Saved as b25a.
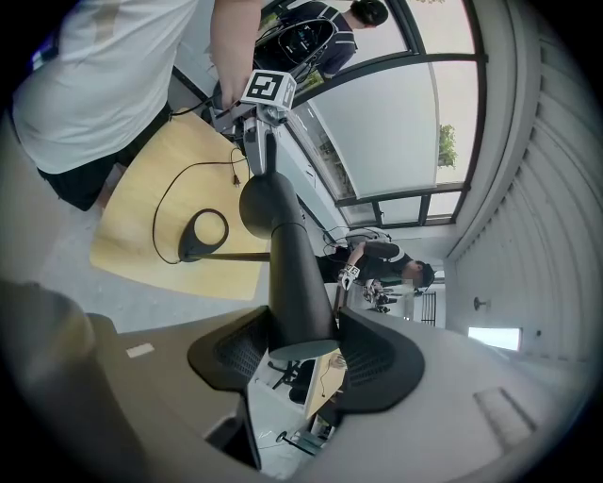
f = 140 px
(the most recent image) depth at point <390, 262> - 1.07 m.
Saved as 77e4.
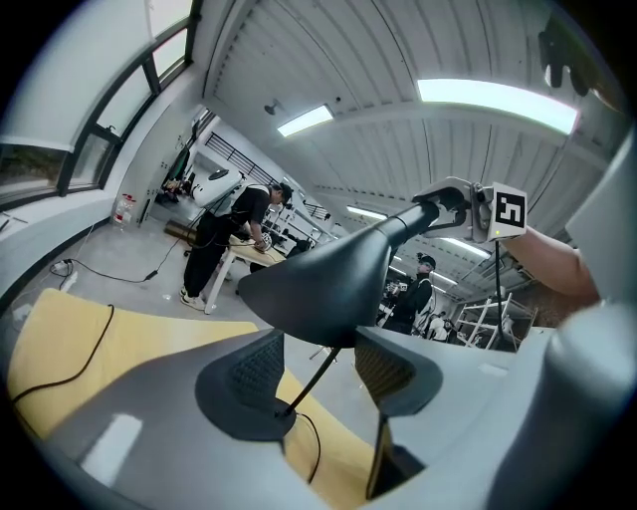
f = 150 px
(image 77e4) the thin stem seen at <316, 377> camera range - 0.22 m.
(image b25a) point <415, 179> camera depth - 1.61 m.
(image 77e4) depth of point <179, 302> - 1.12 m.
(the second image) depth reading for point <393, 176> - 2.30 m.
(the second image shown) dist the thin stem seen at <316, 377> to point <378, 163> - 2.86 m.
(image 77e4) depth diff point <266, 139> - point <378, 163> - 0.73 m.
